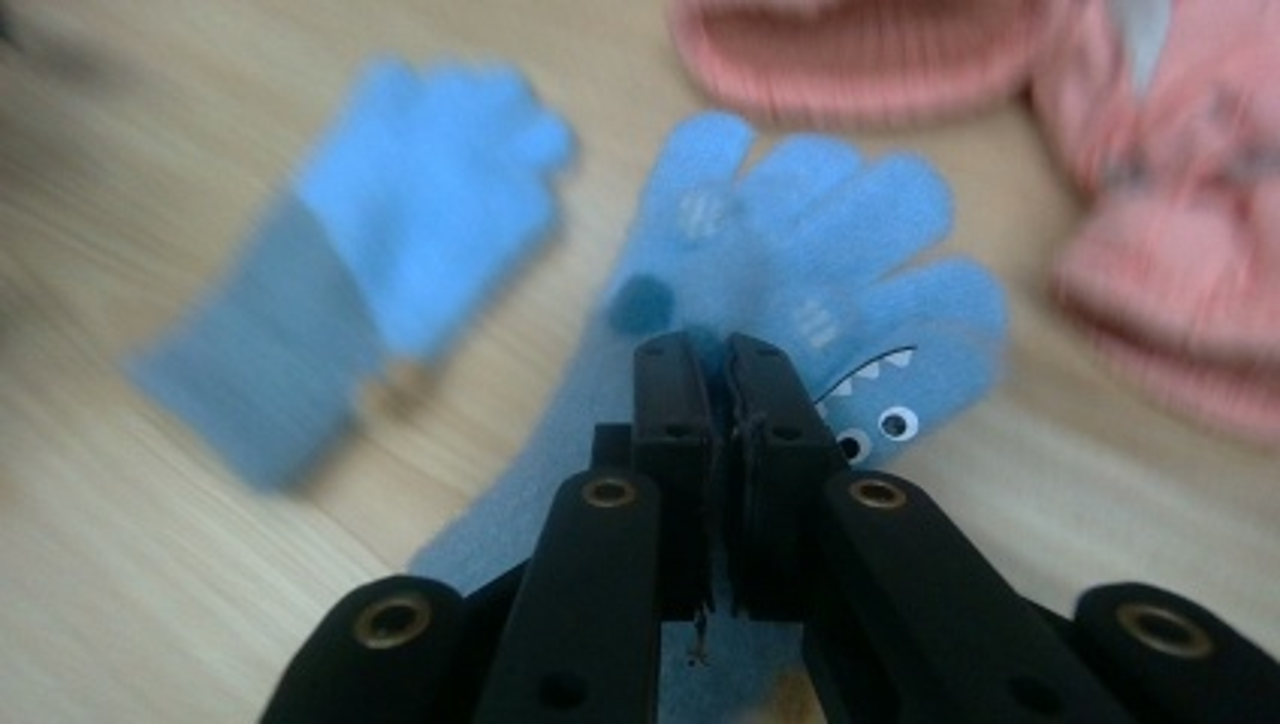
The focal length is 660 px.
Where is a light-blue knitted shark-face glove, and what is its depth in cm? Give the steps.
Position in the image: (412, 215)
Opposite edges: (206, 440), (520, 77)
Apparent span = √((520 - 206)² + (440 - 77)²) = 480 px
Actual span ≈ 13.3 cm
Distance from the camera = focal length · actual span / apparent span = 660 · 13.3 / 480 = 18.3 cm
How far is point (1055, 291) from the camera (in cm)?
16.3
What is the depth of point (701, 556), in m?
0.08
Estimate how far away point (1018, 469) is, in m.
0.15
